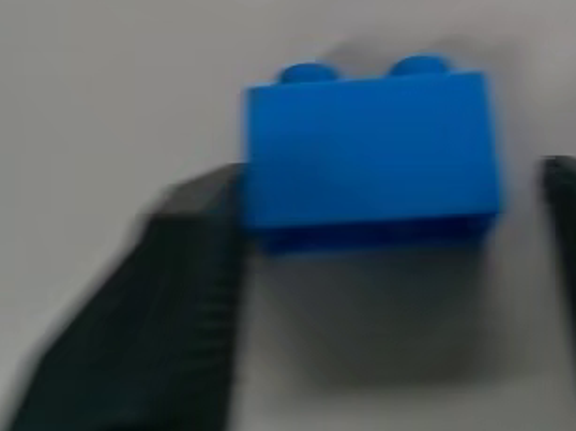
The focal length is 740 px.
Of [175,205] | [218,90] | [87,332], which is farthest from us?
[218,90]

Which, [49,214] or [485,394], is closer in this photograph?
[485,394]

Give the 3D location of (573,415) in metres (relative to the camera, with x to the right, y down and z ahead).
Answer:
(0.034, 0.024, 0.089)

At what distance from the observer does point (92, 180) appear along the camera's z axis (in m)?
0.12

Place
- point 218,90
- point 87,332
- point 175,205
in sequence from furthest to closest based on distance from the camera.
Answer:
point 218,90 → point 175,205 → point 87,332

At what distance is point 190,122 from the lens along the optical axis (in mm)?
115

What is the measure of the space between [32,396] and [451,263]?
0.05m

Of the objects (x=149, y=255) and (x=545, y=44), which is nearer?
(x=149, y=255)

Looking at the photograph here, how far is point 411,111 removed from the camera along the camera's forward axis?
0.09 m

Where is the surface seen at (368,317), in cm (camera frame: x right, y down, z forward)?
(1.1, 1.3, 10.0)

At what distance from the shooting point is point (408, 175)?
9.0 cm

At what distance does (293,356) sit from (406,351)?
0.57 inches

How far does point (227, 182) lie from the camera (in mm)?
100

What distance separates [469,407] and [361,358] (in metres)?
0.01

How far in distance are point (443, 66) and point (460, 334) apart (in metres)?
0.04

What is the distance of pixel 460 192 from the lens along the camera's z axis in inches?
3.49

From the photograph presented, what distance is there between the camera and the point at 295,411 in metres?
0.10

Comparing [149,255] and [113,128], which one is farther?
[113,128]

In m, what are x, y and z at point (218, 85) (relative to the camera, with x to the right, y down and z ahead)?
(-0.011, -0.020, 0.116)

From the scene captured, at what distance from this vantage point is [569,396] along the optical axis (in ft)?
0.30

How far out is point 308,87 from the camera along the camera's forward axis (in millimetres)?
96

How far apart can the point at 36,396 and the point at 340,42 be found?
2.71 inches
